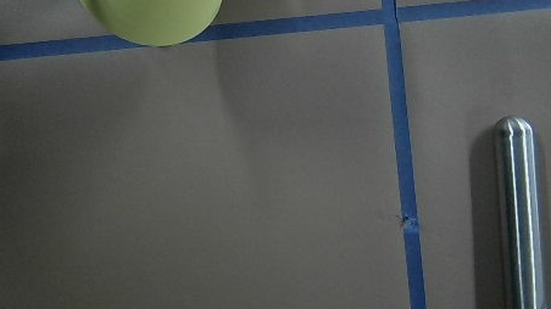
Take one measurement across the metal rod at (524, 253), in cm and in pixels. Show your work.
Physical span ~ 2.3 cm
Edge pixels: (509, 255), (544, 252)
Span in pixels = sqrt((544 - 509)**2 + (255 - 252)**2) = 35 px
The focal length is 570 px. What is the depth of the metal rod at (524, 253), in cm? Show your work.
Distance = focal length * physical span / span in pixels = 570 * 2.3 / 35 = 37.5 cm
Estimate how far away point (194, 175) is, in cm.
36.4
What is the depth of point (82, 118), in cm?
36.5
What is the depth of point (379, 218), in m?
0.363
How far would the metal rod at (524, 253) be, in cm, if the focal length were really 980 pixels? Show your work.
Distance = focal length * physical span / span in pixels = 980 * 2.3 / 35 = 64.4 cm
